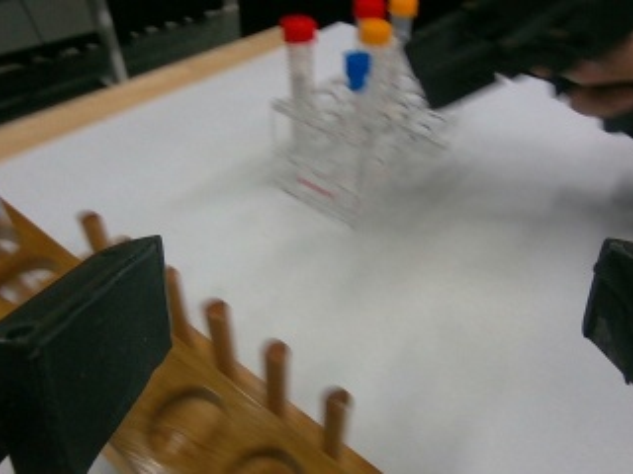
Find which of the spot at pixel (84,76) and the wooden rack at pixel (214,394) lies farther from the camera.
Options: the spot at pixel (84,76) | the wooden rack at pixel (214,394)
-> the spot at pixel (84,76)
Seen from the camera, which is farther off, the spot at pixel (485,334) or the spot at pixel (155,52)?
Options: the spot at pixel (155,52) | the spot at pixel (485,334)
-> the spot at pixel (155,52)
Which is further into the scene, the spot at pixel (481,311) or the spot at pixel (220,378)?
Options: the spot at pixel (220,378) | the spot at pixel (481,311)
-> the spot at pixel (481,311)
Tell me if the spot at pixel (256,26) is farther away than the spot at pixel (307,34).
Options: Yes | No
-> Yes
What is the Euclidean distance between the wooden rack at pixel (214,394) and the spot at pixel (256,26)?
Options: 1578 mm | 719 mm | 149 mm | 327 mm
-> 1578 mm
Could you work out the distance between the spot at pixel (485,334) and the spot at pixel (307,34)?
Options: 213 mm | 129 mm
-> 213 mm
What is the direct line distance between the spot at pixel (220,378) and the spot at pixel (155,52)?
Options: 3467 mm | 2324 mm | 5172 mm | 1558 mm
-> 2324 mm
